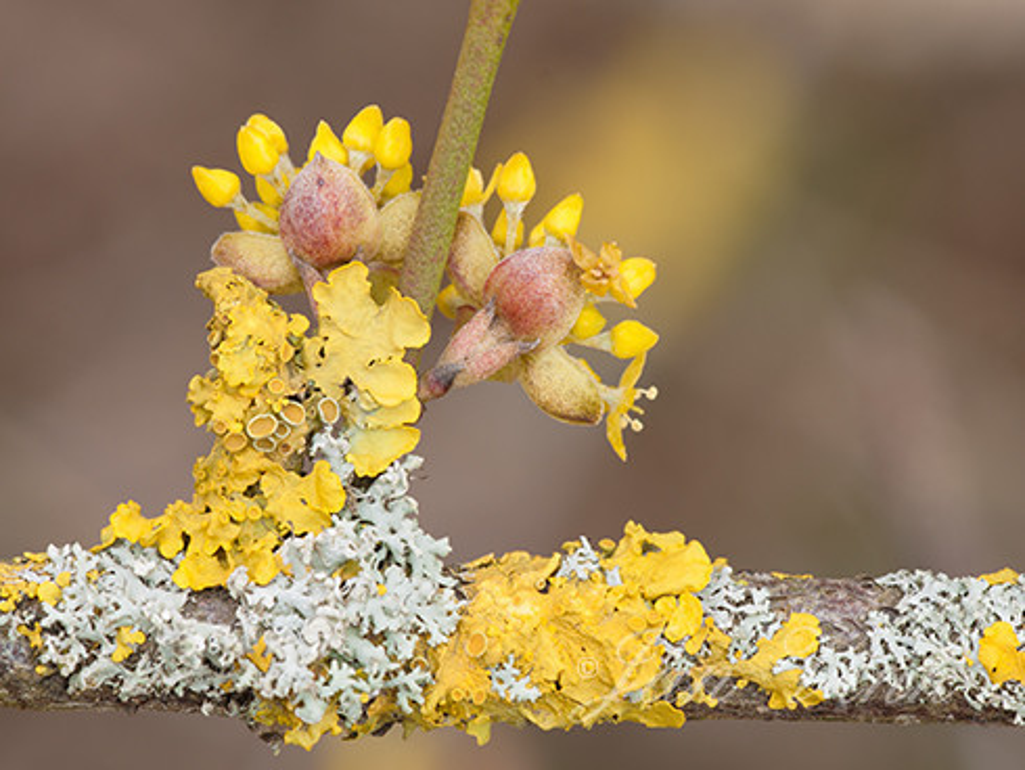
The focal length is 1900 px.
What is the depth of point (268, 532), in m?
0.11
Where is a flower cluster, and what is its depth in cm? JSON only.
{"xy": [482, 268], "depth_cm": 10.8}
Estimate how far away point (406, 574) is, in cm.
10.8
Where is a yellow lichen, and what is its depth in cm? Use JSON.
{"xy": [570, 637], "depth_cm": 10.8}
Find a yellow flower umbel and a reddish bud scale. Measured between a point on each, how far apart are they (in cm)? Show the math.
Yellow flower umbel: at (540, 306), depth ~ 10.5 cm
Reddish bud scale: at (329, 216), depth ~ 10.5 cm
Gap in the image plane ~ 1.3 cm
Depth gap = 10.5 - 10.5 = 0.0 cm
Total distance = sqrt(gap in the image plane**2 + depth gap**2) = sqrt(1.3**2 + 0.0**2) = 1.3 cm
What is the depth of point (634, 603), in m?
0.11
